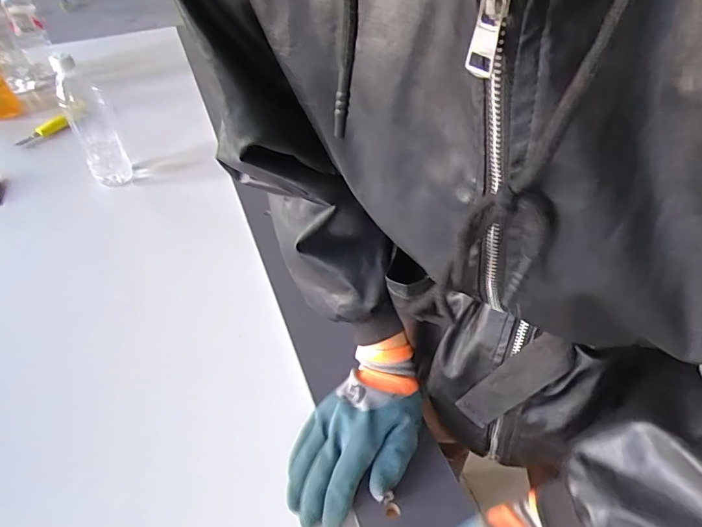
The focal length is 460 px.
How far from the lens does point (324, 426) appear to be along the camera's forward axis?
0.458m

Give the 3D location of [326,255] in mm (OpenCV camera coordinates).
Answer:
(-23, -7, 421)

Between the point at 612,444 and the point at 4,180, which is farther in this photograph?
the point at 4,180

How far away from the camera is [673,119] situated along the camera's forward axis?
0.517ft

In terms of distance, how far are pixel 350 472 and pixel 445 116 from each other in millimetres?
338

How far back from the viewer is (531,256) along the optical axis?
0.645 feet

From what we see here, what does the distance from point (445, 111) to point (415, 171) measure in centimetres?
4.1

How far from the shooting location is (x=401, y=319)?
0.425m

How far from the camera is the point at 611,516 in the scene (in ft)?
0.964

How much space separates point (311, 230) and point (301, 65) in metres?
0.189

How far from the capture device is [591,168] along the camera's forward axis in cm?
16.7

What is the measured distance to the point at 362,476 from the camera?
0.431 metres

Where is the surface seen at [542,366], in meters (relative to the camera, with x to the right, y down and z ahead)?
(0.143, 0.077, 0.345)

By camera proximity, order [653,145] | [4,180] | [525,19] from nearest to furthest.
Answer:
1. [525,19]
2. [653,145]
3. [4,180]

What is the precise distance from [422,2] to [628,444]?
0.305 m

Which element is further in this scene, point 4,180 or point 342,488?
point 4,180

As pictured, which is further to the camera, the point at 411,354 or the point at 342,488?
the point at 411,354

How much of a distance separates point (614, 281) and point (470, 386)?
234 mm

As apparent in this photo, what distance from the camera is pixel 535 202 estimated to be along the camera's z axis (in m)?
0.177

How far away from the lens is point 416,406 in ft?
1.484

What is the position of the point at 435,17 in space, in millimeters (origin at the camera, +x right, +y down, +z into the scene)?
(34, -100, 188)

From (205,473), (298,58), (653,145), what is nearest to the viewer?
(653,145)

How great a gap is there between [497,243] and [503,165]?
0.156 ft
